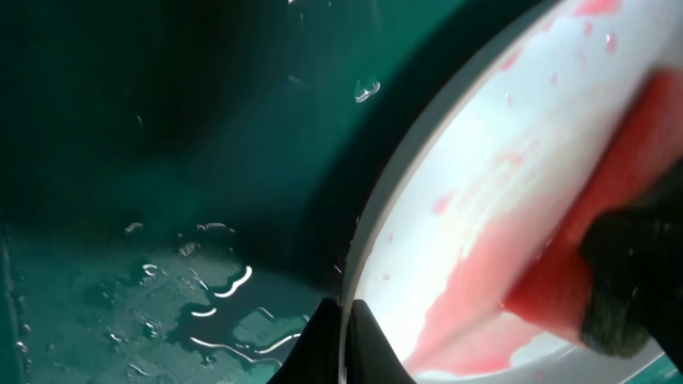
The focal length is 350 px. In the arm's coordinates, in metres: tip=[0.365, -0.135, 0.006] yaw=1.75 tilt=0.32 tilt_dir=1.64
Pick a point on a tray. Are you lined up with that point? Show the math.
Tray: pixel (160, 299)
Spot straight below the gripper: (330, 291)
Gap right in the picture ≈ -0.044 m
Gap up in the picture ≈ 0.010 m (measured in the arm's xy plane; from this camera angle, the point appears below the landing spot)
Picture right, in the arm's axes = (cos(yaw), sin(yaw)) = (cos(1.75), sin(1.75)) = (-0.178, 0.984)
Picture up, in the arm's axes = (-sin(yaw), cos(yaw)) = (-0.984, -0.178)
Move = gap right × picture right + gap up × picture up = -0.044 × (-0.178, 0.984) + 0.010 × (-0.984, -0.178) = (-0.002, -0.045) m
Goal = tip + move = (0.365, -0.135) + (-0.002, -0.045) = (0.363, -0.180) m
Distance to move = √((-0.002)² + (-0.045)²) = 0.045 m
Lined up (within 0.02 m)? 0.045 ≥ 0.02, so no
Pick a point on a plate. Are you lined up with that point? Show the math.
Plate: pixel (481, 182)
Spot straight below the gripper: (330, 291)
Gap right in the picture ≈ 0.041 m
Gap up in the picture ≈ 0.032 m
Picture right, in the arm's axes = (cos(yaw), sin(yaw)) = (cos(1.75), sin(1.75)) = (-0.178, 0.984)
Picture up, in the arm's axes = (-sin(yaw), cos(yaw)) = (-0.984, -0.178)
Move = gap right × picture right + gap up × picture up = 0.041 × (-0.178, 0.984) + 0.032 × (-0.984, -0.178) = (-0.039, 0.035) m
Goal = tip + move = (0.365, -0.135) + (-0.039, 0.035) = (0.326, -0.100) m
Distance to move = √((-0.039)² + 0.035²) = 0.052 m
Lined up (within 0.02 m)? 0.052 ≥ 0.02, so no
